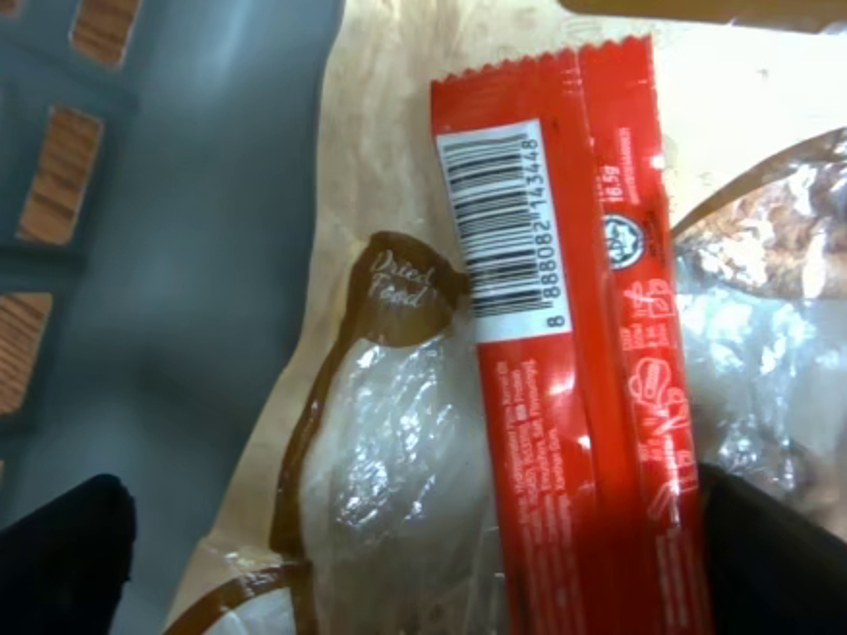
- Does a band rising from the image's bottom edge touch the red packet at pixel (592, 585) before it touches the barcode at pixel (494, 161)?
A) no
B) yes
- B
- Once the picture is rotated 180 degrees, which would have the larger top-origin y pixel value, the barcode at pixel (494, 161) or the red packet at pixel (592, 585)?
A) the barcode
B) the red packet
- A
